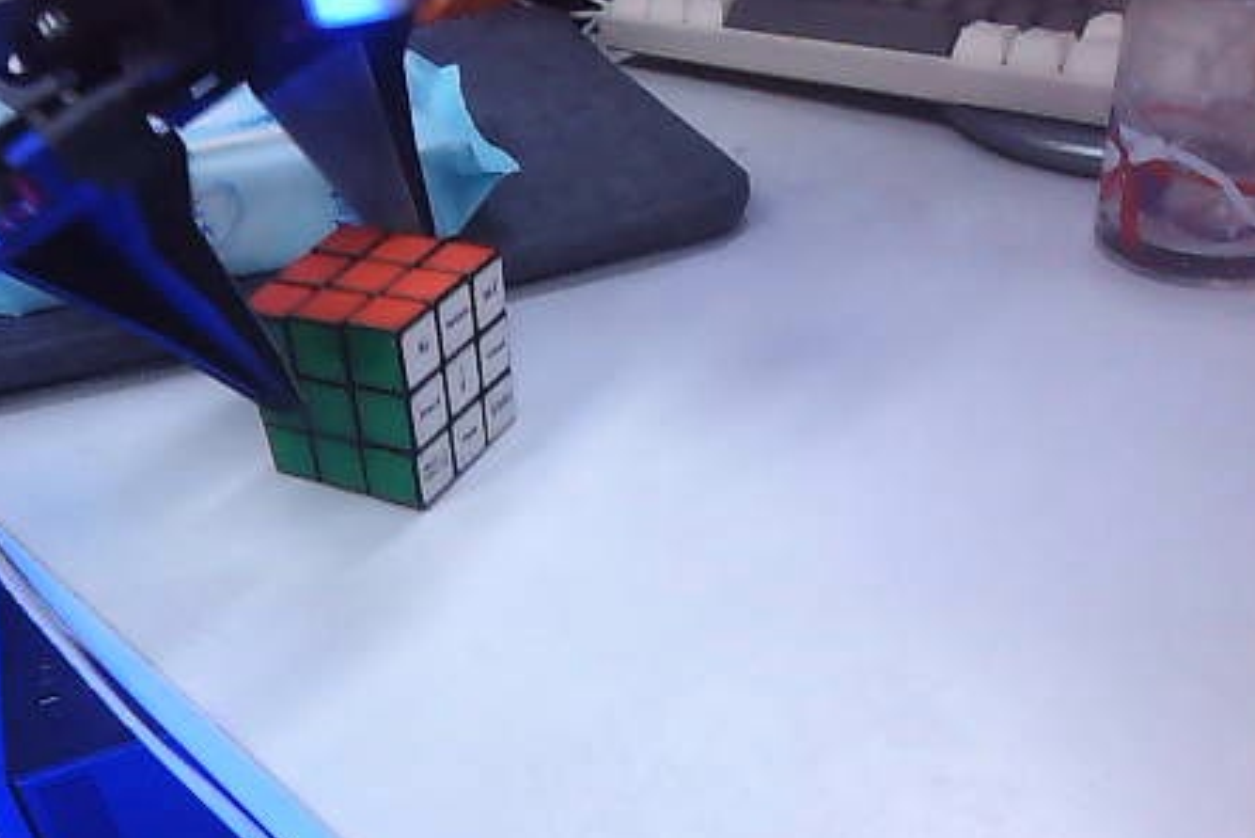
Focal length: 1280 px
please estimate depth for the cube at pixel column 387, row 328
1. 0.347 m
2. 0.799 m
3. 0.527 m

1

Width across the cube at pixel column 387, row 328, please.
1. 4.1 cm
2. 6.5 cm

2

